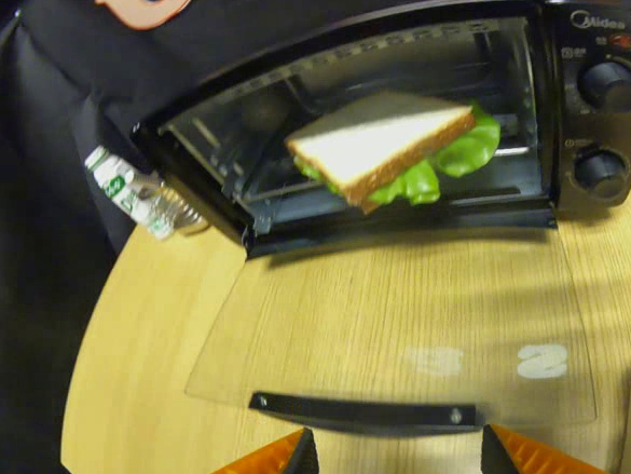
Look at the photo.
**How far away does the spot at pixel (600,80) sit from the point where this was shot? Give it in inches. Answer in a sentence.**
From the viewpoint of this photo, the spot at pixel (600,80) is 4 inches away.

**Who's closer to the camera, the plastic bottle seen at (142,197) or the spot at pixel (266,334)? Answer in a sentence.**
Looking at the plastic bottle seen at (142,197) and the spot at pixel (266,334), what sits nearer the lens is the spot at pixel (266,334).

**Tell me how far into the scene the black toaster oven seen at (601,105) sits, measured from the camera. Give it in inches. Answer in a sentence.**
The distance from the camera to the black toaster oven seen at (601,105) comes out to 5 inches.

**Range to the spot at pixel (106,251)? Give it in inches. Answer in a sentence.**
Along the camera's viewing axis, the spot at pixel (106,251) is 36 inches out.

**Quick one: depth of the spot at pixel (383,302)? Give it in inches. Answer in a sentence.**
From the lens, the spot at pixel (383,302) is about 9 inches away.

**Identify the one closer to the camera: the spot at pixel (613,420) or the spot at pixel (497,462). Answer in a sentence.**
Between the spot at pixel (613,420) and the spot at pixel (497,462), the one closer to the camera is the spot at pixel (497,462).

